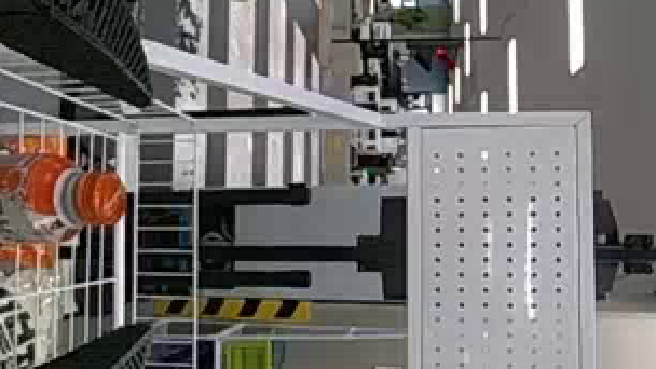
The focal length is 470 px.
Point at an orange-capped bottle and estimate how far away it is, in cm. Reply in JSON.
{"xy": [24, 199], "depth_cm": 30.6}
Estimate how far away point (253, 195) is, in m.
1.770
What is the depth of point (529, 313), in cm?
50.3
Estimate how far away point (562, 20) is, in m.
4.564
